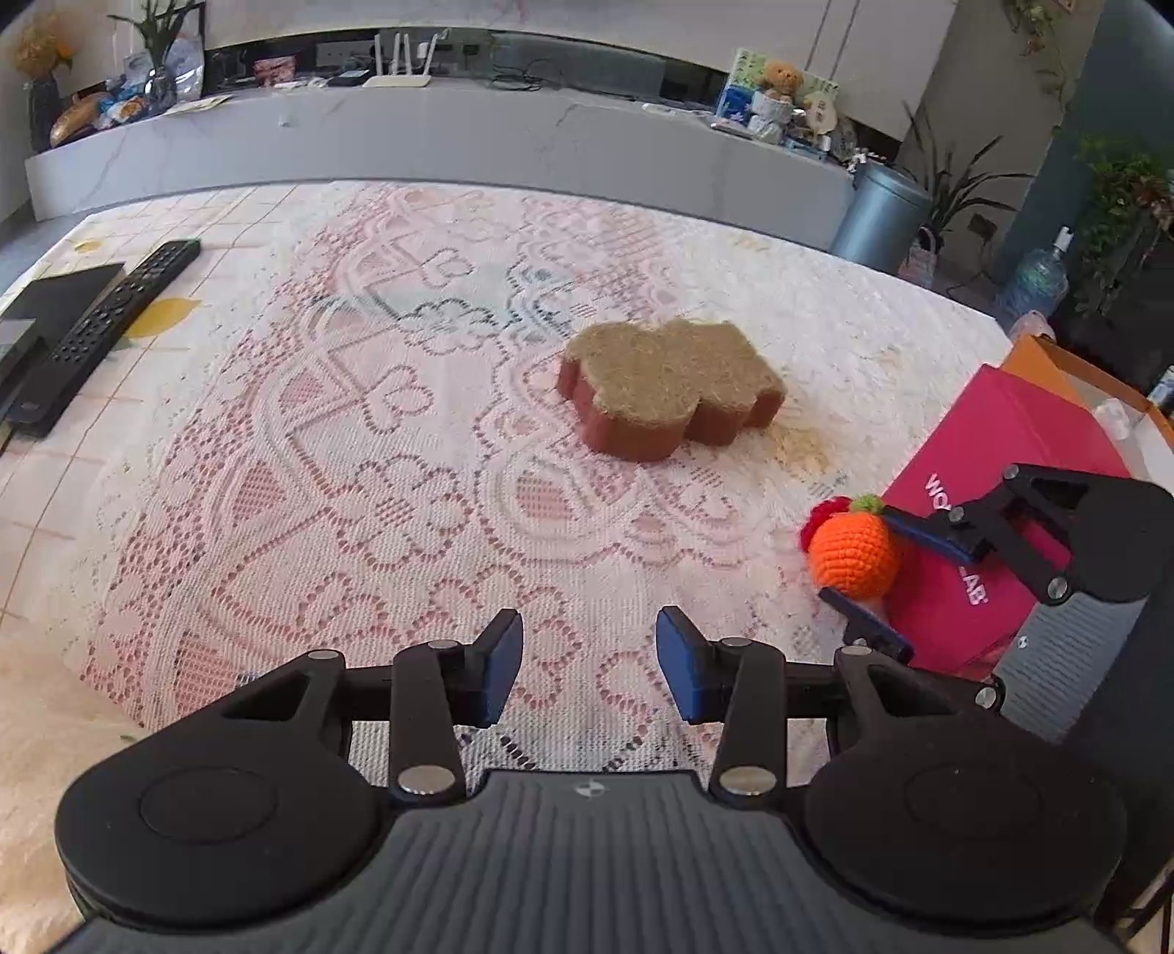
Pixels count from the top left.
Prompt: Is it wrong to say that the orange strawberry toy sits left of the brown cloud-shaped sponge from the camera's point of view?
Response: yes

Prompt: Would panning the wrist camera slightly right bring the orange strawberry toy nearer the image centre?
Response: yes

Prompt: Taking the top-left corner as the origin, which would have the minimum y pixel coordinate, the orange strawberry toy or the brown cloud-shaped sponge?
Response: the brown cloud-shaped sponge

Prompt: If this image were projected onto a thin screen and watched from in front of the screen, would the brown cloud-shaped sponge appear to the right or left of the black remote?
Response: right

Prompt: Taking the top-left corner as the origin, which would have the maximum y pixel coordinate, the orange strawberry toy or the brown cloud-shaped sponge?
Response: the orange strawberry toy

